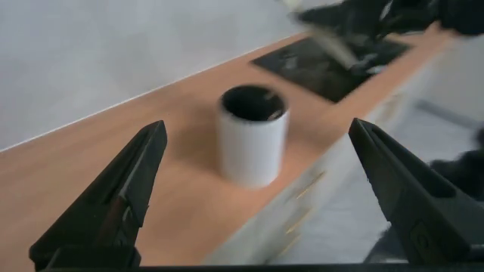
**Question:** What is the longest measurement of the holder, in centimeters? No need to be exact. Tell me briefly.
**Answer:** Judging from the image, the holder is about 23 cm long.

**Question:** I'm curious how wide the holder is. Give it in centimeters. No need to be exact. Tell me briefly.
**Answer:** In reality, the holder is 14 cm wide.

